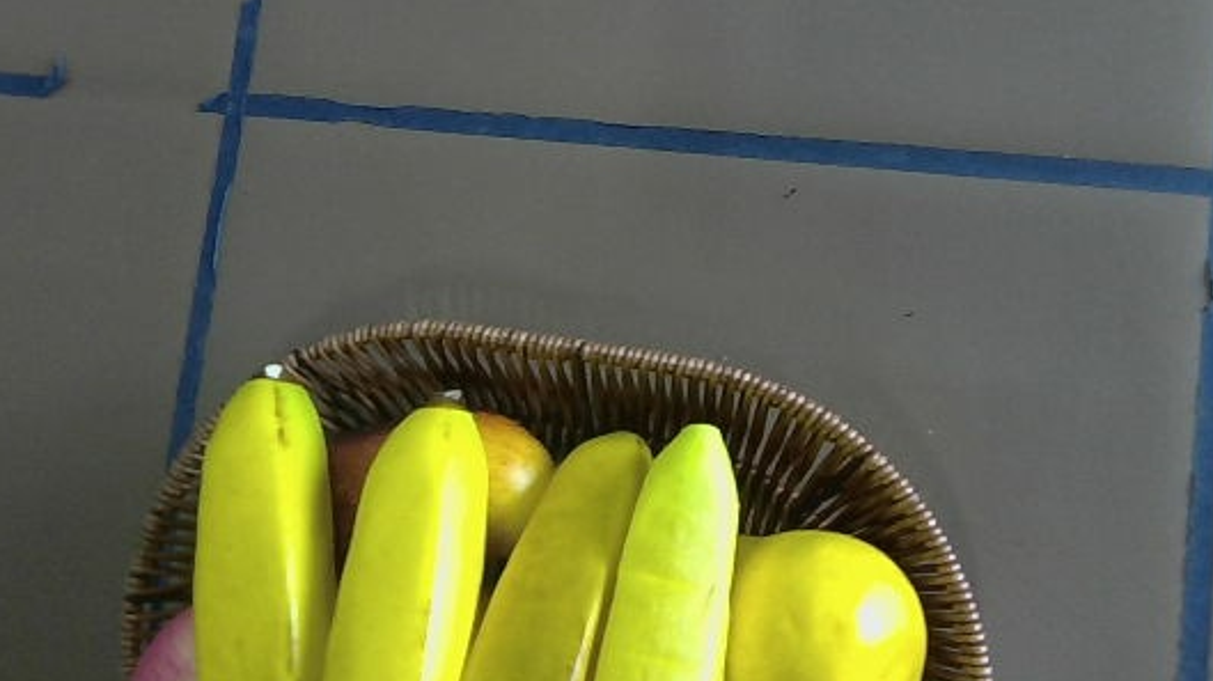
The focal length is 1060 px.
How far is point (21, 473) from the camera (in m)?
0.455
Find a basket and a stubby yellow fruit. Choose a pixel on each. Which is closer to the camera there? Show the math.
Basket: at (808, 473), depth ≈ 38.1 cm
Stubby yellow fruit: at (828, 627), depth ≈ 32.0 cm
Compare the depths: 32.0 < 38.1
Closer: stubby yellow fruit
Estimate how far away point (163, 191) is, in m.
0.458
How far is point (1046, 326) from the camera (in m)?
0.393
